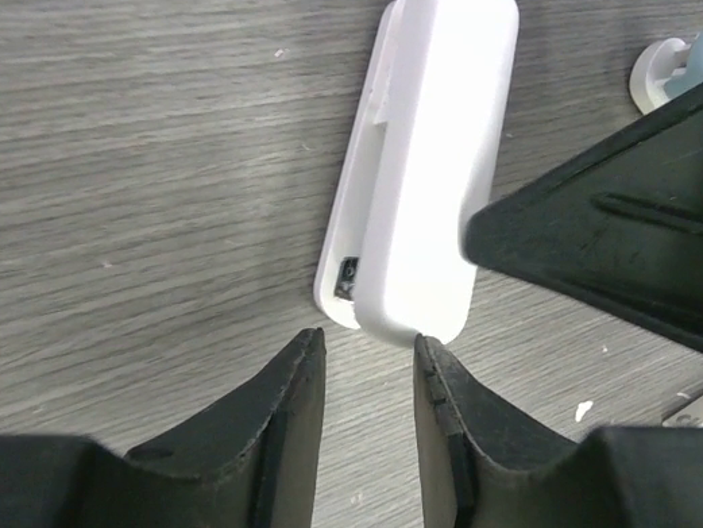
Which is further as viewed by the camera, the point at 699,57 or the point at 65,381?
the point at 699,57

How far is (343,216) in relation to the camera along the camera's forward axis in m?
0.18

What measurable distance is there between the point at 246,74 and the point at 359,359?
0.314 ft

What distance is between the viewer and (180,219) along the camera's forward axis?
0.547ft

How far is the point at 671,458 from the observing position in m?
0.03

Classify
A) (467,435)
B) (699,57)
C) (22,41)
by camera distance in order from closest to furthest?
(467,435) → (22,41) → (699,57)

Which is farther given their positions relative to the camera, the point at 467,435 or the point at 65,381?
the point at 65,381

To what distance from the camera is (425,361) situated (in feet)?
0.40

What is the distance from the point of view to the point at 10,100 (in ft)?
0.48

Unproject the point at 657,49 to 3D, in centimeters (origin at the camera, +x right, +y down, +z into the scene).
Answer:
(11.9, -8.4, 22.2)

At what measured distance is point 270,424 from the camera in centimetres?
8.6

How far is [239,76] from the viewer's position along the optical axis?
0.17m

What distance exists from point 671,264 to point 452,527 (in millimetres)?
83

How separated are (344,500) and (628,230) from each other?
0.13m

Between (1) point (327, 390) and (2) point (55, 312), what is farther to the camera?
(1) point (327, 390)

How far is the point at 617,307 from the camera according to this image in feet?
0.42

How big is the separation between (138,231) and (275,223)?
0.04 m

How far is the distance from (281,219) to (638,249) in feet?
0.33

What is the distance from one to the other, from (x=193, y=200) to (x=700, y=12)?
225mm

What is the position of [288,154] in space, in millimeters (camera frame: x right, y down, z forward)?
(-19, -33, 177)

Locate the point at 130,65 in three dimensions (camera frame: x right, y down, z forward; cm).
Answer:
(-5.9, -5.3, 15.7)

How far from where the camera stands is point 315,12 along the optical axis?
176mm

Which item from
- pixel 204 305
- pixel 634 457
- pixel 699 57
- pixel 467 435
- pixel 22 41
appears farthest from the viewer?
pixel 699 57
